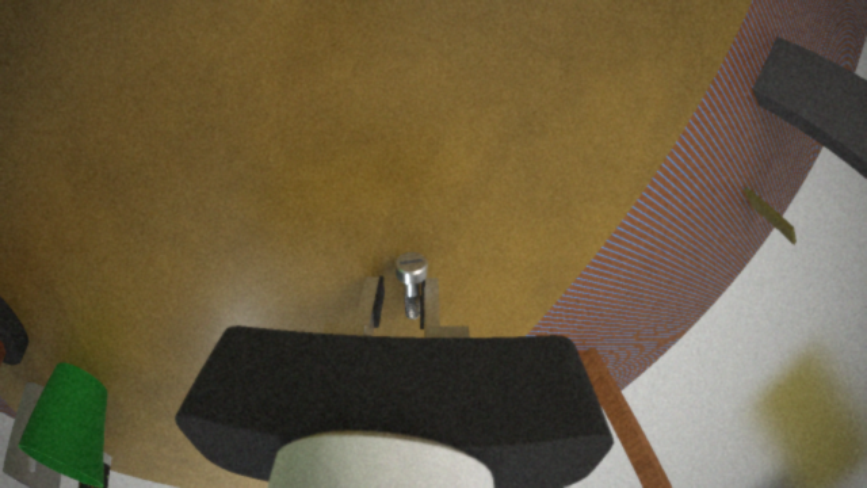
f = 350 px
If we only count the gripper's forward direction, how far is the surface at [581, 265] from the fingertips? Tell me briefly.

Around 3.5 centimetres to go.

How far back from the lens is the cup @ [91, 414]? Tell me briefly.

Maybe 14.5 centimetres.

left or right for the cup @ [91, 414]
Tell me briefly.

Looks like left.

How far must I translate sideways so my jaws align with the surface at [627, 144]? Tell me briefly.

11.5 centimetres right, roughly.

From the wrist cam's point of view, where is the bolt relative to the gripper's aim, horizontally and vertically? Tell me briefly.

Shift 0.5 centimetres right and 1.3 centimetres up.

If the end effector travels 3.3 centimetres straight along where it's pointed, does it stop short of the surface at [627, 144]? Reply YES or NO.

NO

What would it take, sideways and vertically, for the arm to point at the surface at [565, 118]? Tell me briefly.

That's 7.3 centimetres right and 8.0 centimetres up.

